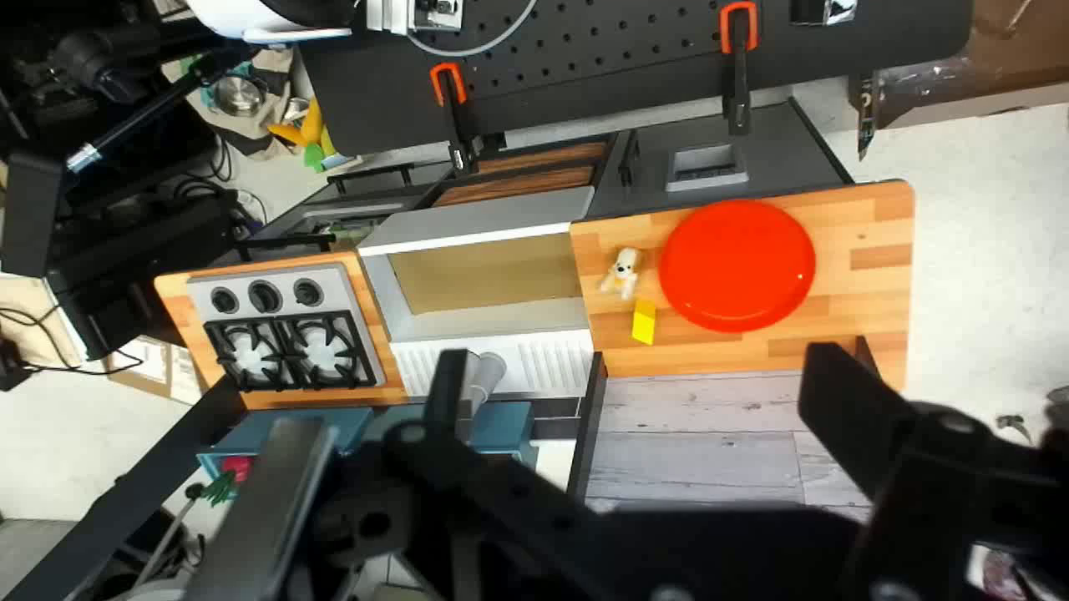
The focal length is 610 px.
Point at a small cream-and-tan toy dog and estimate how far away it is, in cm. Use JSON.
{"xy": [621, 280], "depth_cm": 80.2}
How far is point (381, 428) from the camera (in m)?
1.016
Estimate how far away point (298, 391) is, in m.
1.113
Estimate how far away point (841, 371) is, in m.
0.143
